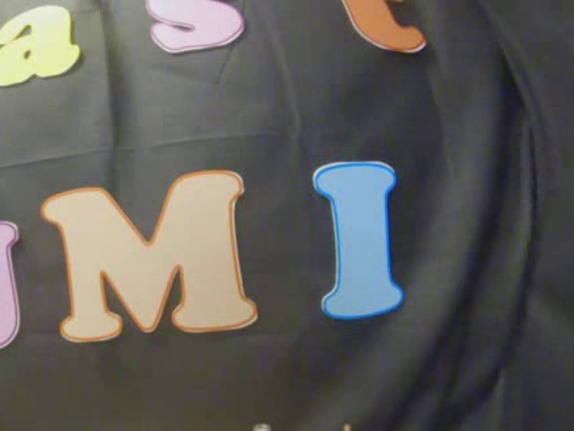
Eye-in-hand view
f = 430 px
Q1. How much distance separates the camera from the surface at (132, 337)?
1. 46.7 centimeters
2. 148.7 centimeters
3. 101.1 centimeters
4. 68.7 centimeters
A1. 4

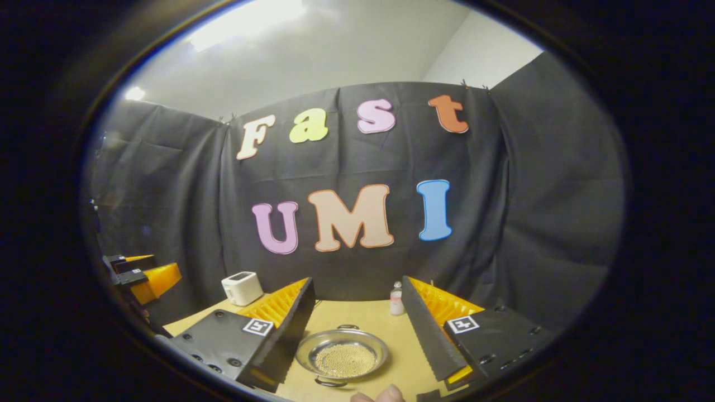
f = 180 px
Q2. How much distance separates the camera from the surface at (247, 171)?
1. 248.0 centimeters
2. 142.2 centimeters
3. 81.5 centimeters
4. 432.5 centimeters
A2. 3

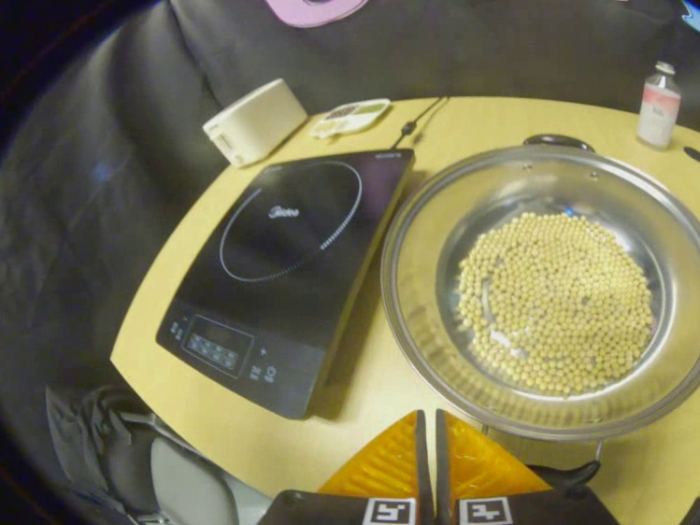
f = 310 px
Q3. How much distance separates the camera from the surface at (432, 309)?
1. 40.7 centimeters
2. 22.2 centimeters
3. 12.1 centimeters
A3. 2

